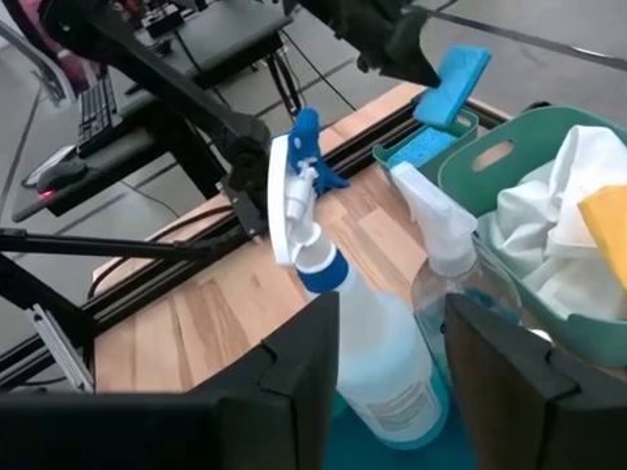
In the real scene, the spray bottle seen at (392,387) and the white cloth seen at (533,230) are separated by two hundred forty-one millimetres, point to point.
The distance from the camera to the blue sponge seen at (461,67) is five hundred thirty-nine millimetres.
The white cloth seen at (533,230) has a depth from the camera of four hundred fifty-two millimetres.
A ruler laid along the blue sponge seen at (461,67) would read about one hundred thirteen millimetres.
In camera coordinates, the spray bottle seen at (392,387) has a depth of three hundred twenty-two millimetres.
